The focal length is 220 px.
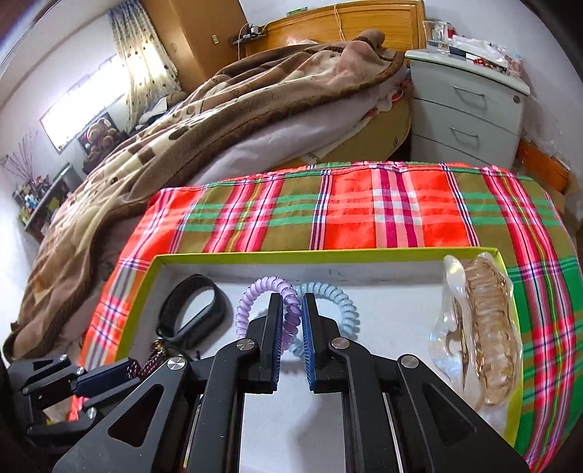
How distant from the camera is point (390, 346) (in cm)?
11.9

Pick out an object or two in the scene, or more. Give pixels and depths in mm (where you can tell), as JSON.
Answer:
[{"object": "pale blue spiral tie", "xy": [339, 301]}, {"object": "grey nightstand", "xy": [466, 94]}, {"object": "plaid cloth", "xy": [364, 210], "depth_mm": 182}, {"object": "brown blanket", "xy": [219, 108]}, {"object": "dark purple beaded bracelet", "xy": [155, 354]}, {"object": "purple spiral hair tie", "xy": [251, 301]}]

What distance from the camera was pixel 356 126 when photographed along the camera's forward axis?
1.672ft

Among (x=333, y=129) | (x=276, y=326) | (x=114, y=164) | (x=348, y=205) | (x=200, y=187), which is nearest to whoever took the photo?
(x=276, y=326)

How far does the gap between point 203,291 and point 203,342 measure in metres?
0.047

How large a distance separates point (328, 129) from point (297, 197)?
0.322 meters

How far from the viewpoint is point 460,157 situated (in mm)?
536

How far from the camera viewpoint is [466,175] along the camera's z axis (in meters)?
0.176

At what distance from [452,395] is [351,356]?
4.0 cm

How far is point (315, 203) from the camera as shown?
20.4cm

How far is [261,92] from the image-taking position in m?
0.432

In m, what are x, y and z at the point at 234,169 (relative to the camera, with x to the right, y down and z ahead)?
(-0.106, -0.144, 0.405)

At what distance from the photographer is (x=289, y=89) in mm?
439

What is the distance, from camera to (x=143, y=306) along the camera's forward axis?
0.538 feet

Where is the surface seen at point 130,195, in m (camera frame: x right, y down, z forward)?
(-0.340, -0.105, 0.385)

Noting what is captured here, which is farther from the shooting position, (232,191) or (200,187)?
(200,187)

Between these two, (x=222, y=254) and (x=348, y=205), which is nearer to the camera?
(x=222, y=254)

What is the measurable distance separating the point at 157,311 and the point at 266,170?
1.159ft
